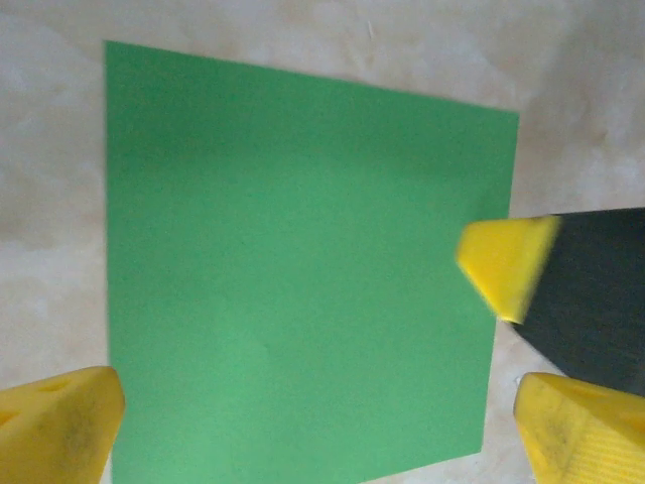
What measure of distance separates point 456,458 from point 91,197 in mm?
231

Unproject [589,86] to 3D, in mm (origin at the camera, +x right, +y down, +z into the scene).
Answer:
(157, -92, 225)

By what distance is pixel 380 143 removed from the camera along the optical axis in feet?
0.590

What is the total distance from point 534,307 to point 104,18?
16.6cm

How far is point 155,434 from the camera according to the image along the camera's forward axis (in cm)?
16.0

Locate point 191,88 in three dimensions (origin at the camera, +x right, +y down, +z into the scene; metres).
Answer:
(-0.046, -0.058, 0.147)

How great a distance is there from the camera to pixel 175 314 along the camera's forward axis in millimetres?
156

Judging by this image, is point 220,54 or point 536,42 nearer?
point 220,54

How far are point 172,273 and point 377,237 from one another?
0.092 metres

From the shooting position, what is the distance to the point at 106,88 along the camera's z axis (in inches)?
5.36

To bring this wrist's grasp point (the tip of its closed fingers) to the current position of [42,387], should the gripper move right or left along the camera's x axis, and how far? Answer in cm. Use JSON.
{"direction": "left", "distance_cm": 5.6}

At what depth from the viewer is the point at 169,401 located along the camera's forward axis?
16.0 centimetres

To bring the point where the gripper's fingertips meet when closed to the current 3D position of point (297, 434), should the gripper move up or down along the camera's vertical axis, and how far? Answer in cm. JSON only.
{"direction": "down", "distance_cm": 5.4}

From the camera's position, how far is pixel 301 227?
0.562 feet

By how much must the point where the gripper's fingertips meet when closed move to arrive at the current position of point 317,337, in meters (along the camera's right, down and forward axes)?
(0.000, 0.008, 0.088)

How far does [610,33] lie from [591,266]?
0.200 metres

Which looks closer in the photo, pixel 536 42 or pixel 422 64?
pixel 422 64

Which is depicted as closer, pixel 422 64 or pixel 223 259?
pixel 223 259

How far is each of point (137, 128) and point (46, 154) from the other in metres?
0.030

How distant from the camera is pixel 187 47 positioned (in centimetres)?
14.4

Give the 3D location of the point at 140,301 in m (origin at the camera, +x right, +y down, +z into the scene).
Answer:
(-0.067, 0.022, 0.151)

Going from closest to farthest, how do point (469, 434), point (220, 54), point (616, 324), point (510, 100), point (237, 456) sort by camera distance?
point (616, 324) < point (220, 54) < point (237, 456) < point (510, 100) < point (469, 434)

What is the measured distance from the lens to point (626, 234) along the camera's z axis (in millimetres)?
100

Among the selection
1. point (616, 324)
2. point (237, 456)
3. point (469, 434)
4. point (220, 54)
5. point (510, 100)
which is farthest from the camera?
point (469, 434)

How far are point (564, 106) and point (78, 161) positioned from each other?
0.243m

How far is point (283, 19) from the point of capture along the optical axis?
0.510 ft

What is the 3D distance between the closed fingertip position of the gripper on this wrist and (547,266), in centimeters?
7.3
